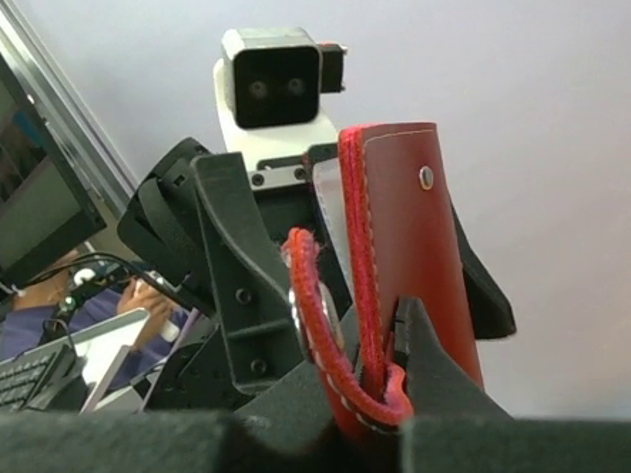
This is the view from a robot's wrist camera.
Quick one: depth of the surface at (x=418, y=339), in centimeters? No need to be exact.
=> ~11 centimeters
Compute the depth of the surface at (x=302, y=164) in camera coordinates. (Unit: centimeters) No need to be exact.
=> ~29 centimeters
Let me know the depth of the surface at (x=597, y=99). (Unit: centimeters) No need to be exact.
=> ~58 centimeters
Please estimate how far the surface at (x=386, y=66) lies from the surface at (x=183, y=428). (Unit: centimeters) No need to be exact.
=> ~63 centimeters
depth from camera for the surface at (x=386, y=66)
(Unit: centimeters) No need to be exact.
=> ~63 centimeters
